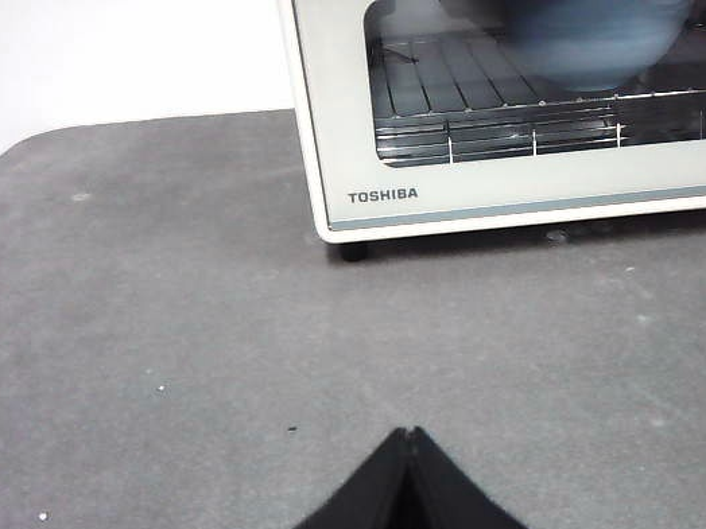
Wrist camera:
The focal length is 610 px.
Operator: Looking at the gripper, is the blue bowl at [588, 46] off to its left or its right?
Robot: right
Operator: How far is the blue bowl from where the picture was taken? (Unit: centimeters) Leave out the unit.
Robot: 32.9
